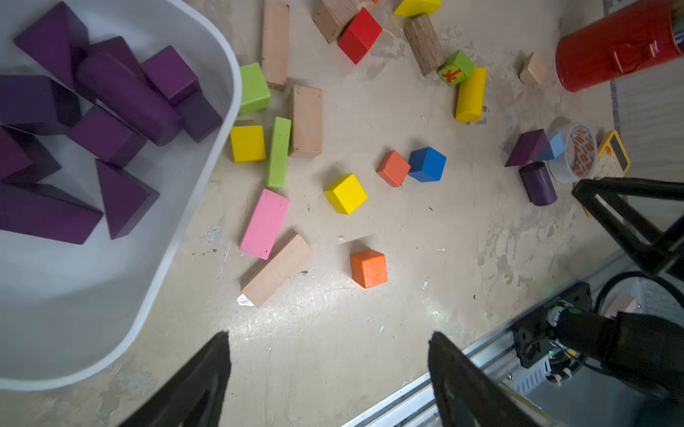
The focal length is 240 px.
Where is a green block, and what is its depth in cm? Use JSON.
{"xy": [283, 125], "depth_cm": 21.8}
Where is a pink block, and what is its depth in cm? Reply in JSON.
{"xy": [267, 220], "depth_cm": 23.0}
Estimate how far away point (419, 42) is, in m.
0.282
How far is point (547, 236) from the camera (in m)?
0.391
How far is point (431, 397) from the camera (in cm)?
31.6
